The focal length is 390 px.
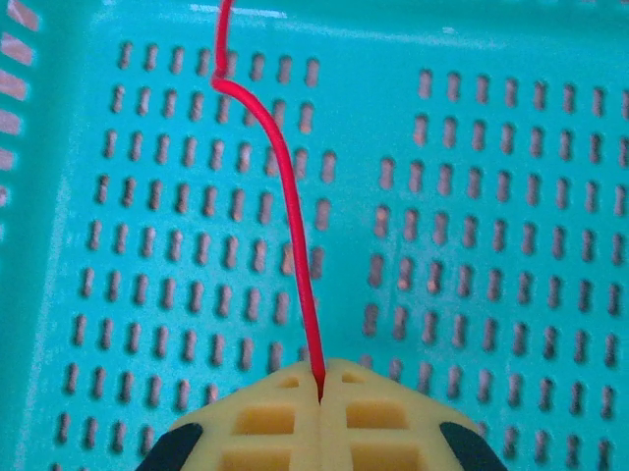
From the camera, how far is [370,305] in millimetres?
118

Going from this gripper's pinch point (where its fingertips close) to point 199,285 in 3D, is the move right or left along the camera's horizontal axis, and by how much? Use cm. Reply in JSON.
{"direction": "left", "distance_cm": 3.8}

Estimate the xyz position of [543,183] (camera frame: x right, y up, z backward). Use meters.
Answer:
(0.070, 0.016, -0.117)

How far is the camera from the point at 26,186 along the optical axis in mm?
112

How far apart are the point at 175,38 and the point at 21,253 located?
0.082 m

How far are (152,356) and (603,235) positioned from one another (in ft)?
0.467

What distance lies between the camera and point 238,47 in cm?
12.3

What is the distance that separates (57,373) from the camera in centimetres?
11.8

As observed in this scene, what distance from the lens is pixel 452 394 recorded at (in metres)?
0.115

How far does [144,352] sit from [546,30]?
15.9 centimetres

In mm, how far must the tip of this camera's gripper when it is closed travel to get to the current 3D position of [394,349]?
31

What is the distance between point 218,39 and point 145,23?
0.081ft

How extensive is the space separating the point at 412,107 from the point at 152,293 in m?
0.100

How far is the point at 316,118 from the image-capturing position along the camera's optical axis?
0.121m

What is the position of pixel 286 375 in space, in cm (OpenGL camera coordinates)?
(-0.6, -3.0, -8.3)

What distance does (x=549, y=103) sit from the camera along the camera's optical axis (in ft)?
0.387

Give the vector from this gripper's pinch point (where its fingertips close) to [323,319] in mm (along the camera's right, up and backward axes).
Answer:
(1, 10, -23)

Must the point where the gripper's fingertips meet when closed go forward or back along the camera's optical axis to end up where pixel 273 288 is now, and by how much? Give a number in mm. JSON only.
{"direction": "forward", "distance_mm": 24}

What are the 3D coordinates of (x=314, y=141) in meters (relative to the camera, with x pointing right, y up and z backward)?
(-0.001, 0.030, -0.120)

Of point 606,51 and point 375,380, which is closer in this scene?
point 375,380

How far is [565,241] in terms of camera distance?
0.115 m

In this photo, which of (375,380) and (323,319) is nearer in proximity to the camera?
(375,380)

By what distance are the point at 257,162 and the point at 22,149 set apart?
6.8 cm

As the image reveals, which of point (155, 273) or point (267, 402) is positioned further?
point (155, 273)

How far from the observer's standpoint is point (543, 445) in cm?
11.2
